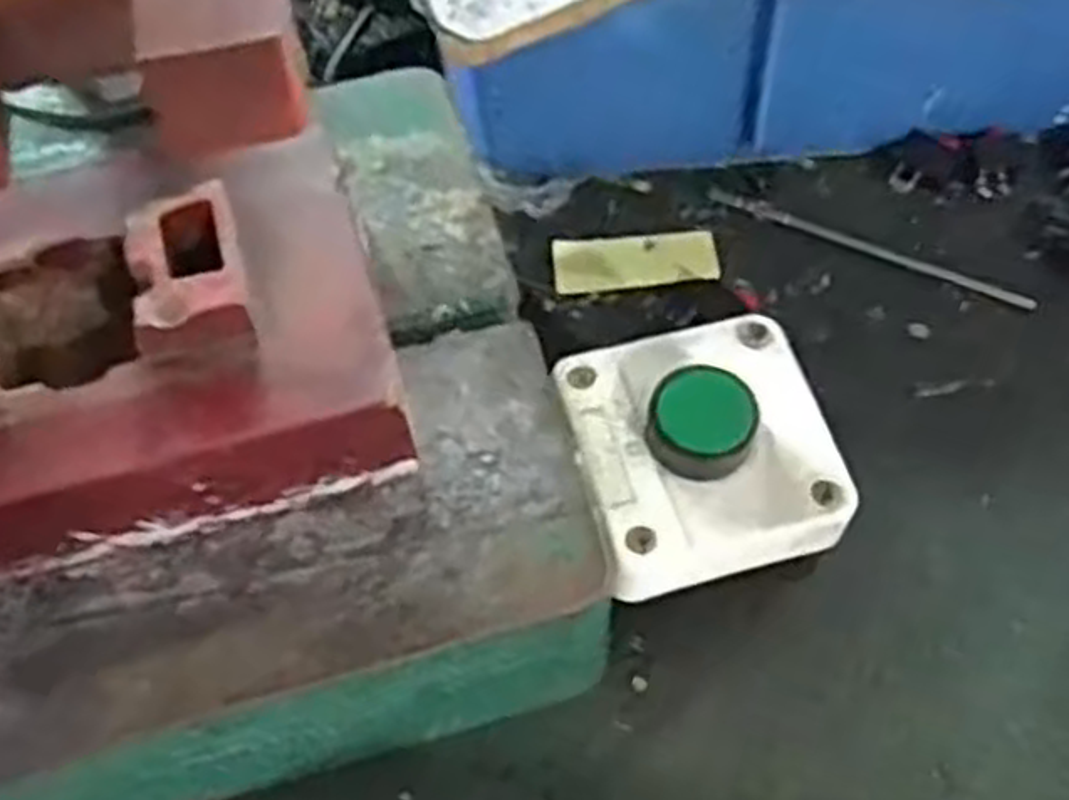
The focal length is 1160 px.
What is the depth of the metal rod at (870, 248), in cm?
40.7
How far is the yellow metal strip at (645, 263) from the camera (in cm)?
40.8
